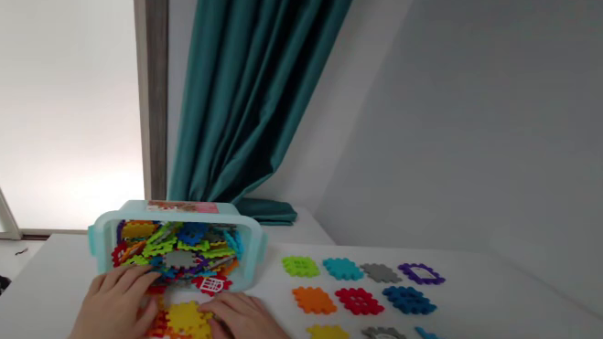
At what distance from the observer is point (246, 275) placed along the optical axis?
0.43 meters

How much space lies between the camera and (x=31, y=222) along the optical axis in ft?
3.65

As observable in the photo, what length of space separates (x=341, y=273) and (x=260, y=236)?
22.0 cm

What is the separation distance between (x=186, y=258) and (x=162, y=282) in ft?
0.20

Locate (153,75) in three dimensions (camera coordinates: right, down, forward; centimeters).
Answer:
(-44.3, -40.8, 85.2)

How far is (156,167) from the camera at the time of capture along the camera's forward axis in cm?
103.2

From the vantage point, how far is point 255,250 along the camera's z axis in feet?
1.38

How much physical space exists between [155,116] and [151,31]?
0.32 metres

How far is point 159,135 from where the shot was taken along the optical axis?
97.0 centimetres

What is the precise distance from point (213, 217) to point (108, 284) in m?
0.19

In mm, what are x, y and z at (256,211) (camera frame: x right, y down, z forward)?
(-161, 216, 1149)

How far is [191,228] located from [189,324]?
18.9cm

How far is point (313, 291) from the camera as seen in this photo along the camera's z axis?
1.610 feet

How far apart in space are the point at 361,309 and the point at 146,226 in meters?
0.37

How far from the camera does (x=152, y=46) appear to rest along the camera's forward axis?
0.81 metres

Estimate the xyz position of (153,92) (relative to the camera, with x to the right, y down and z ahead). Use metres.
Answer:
(-0.462, -0.350, 0.885)

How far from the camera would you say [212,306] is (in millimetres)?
346

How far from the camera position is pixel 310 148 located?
1.23 meters
